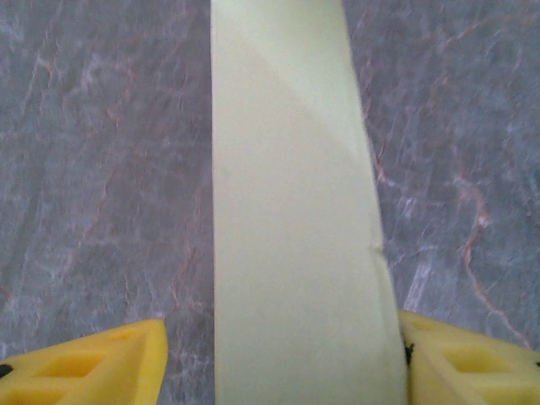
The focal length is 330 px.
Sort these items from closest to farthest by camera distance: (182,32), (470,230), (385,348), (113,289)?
(385,348)
(113,289)
(470,230)
(182,32)

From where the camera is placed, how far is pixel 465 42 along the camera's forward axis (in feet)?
0.79

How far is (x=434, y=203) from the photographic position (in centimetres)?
19.9

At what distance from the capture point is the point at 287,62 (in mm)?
94

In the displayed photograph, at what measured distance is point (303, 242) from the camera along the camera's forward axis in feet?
0.26

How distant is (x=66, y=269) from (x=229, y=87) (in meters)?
0.14

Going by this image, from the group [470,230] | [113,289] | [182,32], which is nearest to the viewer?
[113,289]

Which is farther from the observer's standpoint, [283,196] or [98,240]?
[98,240]

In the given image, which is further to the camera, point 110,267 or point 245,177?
point 110,267

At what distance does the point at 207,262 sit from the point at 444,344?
12.6cm

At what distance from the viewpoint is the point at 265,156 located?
87 millimetres

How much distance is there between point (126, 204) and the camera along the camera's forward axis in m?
0.18

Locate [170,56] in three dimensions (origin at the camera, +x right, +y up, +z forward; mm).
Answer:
(-62, 95, 214)

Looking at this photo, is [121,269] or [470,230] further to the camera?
[470,230]

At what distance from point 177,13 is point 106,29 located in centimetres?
4.8

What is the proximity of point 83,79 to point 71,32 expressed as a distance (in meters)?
0.04

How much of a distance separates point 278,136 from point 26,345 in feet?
0.52

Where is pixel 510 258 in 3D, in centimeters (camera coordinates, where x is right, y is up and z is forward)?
(14.3, -3.2, 19.2)

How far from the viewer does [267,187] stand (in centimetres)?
8.4

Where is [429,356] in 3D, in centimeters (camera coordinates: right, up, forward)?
(3.2, -3.0, 6.5)

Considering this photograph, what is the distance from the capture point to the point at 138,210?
18.1cm

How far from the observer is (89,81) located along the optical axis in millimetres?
203

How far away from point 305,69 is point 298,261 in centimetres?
5.4
